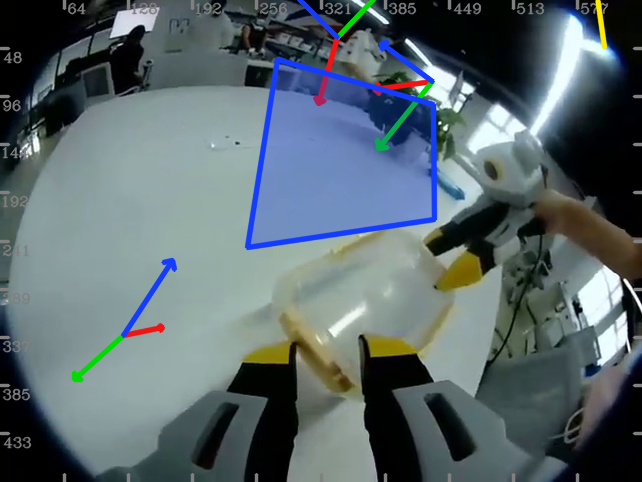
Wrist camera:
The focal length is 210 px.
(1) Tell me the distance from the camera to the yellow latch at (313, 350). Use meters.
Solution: 0.109 meters.
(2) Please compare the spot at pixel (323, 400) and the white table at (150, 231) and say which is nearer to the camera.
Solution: The spot at pixel (323, 400).
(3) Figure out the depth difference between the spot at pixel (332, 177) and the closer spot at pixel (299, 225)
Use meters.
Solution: 0.118 meters.
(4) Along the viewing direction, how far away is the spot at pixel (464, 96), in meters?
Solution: 1.450 meters.
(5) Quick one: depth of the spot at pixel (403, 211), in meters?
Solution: 0.424 meters.
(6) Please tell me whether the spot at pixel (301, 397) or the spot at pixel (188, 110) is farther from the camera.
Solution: The spot at pixel (188, 110).
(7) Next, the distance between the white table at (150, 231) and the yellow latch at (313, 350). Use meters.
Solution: 0.217 meters.
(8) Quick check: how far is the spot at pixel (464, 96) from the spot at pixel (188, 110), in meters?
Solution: 2.363 meters.
